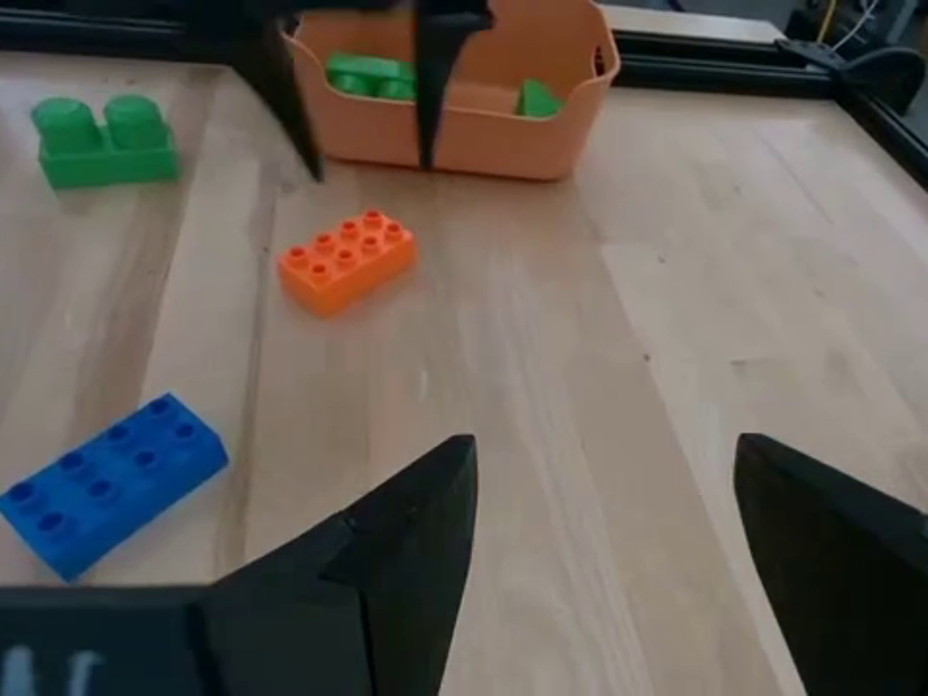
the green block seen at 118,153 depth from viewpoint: 13 in.
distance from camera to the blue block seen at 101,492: 8 in.
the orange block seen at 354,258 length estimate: 3 in.
